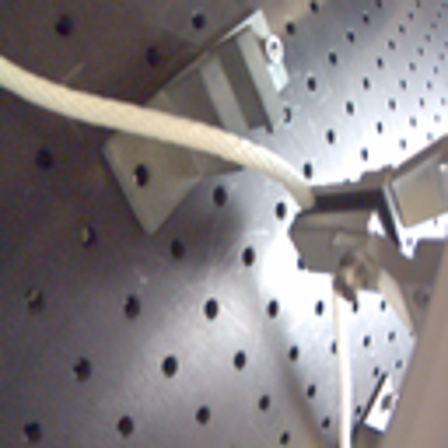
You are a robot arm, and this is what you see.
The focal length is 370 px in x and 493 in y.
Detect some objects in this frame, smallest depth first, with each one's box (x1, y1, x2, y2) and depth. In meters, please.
white rope: [0, 56, 315, 210], 0.097 m
metal angle bracket: [105, 10, 290, 234], 0.124 m
metal angle bracket: [364, 374, 399, 434], 0.227 m

